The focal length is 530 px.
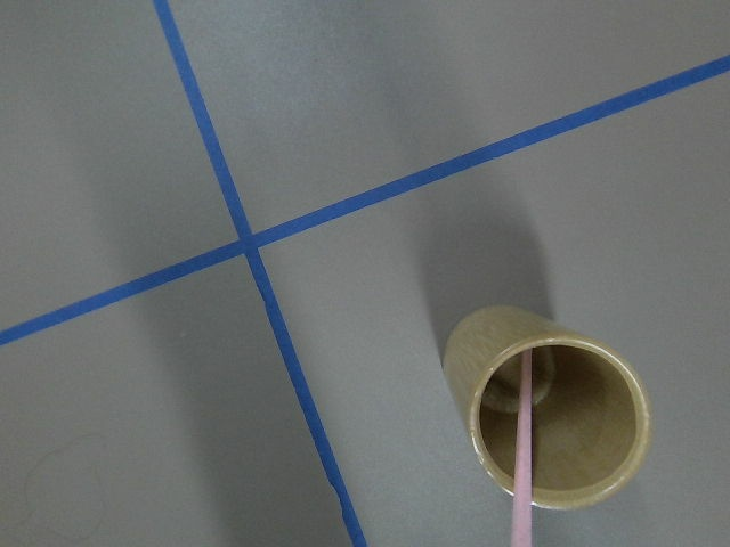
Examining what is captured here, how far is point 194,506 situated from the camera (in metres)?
0.385

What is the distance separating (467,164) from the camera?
360 mm

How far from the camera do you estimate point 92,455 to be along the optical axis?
38.8 centimetres

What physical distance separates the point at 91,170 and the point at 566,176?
332 mm

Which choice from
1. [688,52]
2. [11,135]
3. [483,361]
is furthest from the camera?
[11,135]

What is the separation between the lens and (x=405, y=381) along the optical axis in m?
0.370

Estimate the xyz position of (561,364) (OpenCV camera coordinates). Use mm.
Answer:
(126, 60, 341)

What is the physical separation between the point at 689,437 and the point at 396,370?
20.4 centimetres

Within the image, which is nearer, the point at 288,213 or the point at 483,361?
the point at 483,361

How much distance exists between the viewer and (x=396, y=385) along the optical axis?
37.1 cm

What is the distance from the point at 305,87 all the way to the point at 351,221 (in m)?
0.098

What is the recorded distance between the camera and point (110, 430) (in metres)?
0.386

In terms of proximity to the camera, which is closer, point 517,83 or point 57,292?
point 517,83

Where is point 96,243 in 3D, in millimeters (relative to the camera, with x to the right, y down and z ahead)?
(-194, -21, 379)

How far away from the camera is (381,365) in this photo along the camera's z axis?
1.216 ft

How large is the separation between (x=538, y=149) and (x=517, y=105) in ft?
0.109

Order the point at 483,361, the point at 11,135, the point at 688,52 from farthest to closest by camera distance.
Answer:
the point at 11,135 > the point at 688,52 > the point at 483,361

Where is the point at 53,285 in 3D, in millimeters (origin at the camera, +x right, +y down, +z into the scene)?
(-228, 10, 383)

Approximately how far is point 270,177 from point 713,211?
0.983 ft

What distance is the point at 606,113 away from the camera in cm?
35.2

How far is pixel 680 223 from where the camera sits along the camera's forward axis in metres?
0.352

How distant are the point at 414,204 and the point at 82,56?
25.8cm

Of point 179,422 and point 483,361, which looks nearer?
point 483,361
